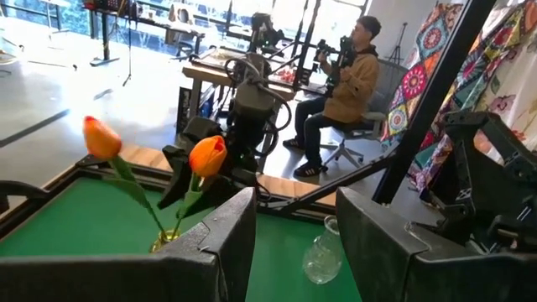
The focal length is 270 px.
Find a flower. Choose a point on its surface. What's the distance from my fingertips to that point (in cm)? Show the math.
Where the fingertips would meet: at (296, 201), depth ~ 11.0 cm
Flower: at (210, 151), depth ~ 27.3 cm
Forward = object depth - fingertip depth = 27.3 - 11.0 = 16.3 cm
Right of the fingertips ~ -7.1 cm
Down from the fingertips ~ -2.1 cm
Straight-line distance = sqrt(forward**2 + right**2 + down**2) = sqrt(16.3**2 + (-7.1)**2 + (-2.1)**2) = 17.9 cm
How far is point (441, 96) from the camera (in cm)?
52.8
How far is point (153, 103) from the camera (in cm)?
324.6
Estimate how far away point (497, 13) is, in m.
2.262
